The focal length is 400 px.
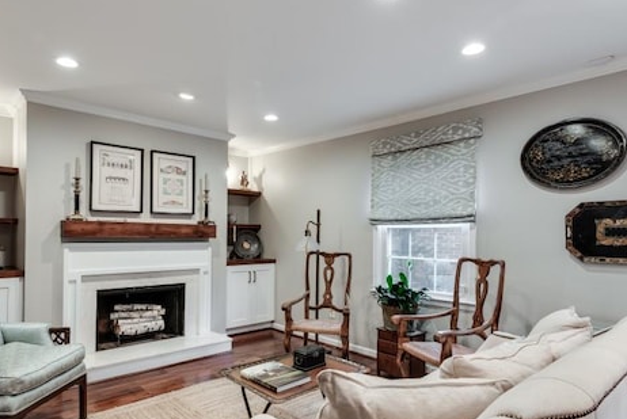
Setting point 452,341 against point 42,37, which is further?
point 452,341

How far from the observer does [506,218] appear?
3391mm

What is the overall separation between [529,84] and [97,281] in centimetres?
407

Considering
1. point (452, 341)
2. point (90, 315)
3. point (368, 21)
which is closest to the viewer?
point (368, 21)

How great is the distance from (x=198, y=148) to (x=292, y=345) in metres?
2.50

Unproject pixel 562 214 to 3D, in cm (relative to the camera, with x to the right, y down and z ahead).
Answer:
(182, 5, 312)

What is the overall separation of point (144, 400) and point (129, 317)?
1.25 m

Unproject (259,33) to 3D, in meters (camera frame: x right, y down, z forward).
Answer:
(-0.33, -1.04, 2.44)

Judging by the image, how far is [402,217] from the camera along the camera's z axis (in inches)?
157

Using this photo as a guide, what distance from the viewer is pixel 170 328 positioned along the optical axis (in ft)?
14.2

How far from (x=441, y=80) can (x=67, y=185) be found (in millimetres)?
3305

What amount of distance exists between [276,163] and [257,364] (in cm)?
339

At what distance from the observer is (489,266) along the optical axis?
3284 mm

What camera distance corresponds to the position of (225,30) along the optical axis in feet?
7.87

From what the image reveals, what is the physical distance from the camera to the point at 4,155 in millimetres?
3653

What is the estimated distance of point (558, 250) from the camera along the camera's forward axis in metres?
3.12

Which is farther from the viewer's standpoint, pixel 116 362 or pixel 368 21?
pixel 116 362

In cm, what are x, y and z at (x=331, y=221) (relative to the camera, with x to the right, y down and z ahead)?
(20, 16, 470)

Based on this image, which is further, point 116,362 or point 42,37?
point 116,362

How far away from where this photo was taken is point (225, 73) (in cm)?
302

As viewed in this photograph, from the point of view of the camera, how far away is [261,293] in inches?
204

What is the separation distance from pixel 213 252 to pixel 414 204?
2.29 m

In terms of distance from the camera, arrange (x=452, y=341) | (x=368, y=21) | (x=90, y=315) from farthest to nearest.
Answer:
(x=90, y=315)
(x=452, y=341)
(x=368, y=21)
